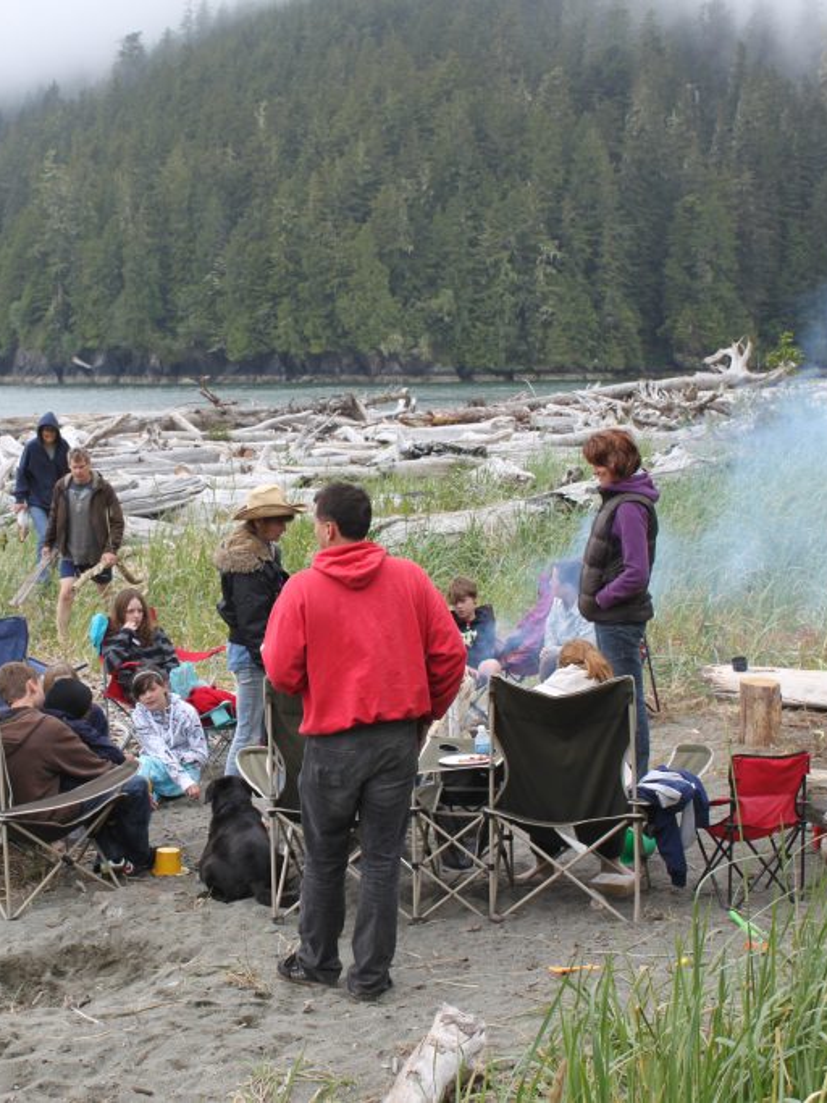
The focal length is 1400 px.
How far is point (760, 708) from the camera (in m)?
6.672
